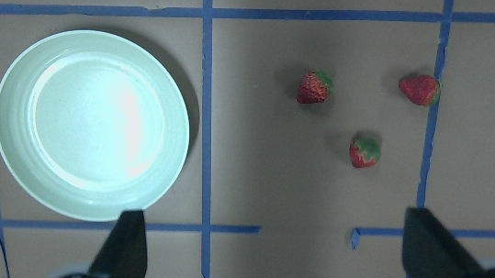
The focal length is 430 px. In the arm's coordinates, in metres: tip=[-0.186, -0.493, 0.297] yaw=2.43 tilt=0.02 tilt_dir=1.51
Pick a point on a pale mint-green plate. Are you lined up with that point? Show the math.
Pale mint-green plate: at (91, 117)
Where the gripper would land: (256, 91)
Offset right in the image ≈ -0.175 m
Offset up in the image ≈ -0.025 m
Image right, in the arm's axes = (cos(yaw), sin(yaw)) = (cos(2.43), sin(2.43)) = (-0.757, 0.653)
Image up, in the arm's axes = (-sin(yaw), cos(yaw)) = (-0.653, -0.757)
Move = offset right · image right + offset up · image up = -0.175 · (-0.757, 0.653) + (-0.025) · (-0.653, -0.757) = (0.149, -0.095) m
Goal = tip + move = (-0.186, -0.493) + (0.149, -0.095) = (-0.037, -0.588) m
Length of the move = √(0.149² + (-0.095)²) = 0.177 m
Lined up (within 0.02 m)? 0.177 ≥ 0.02, so no
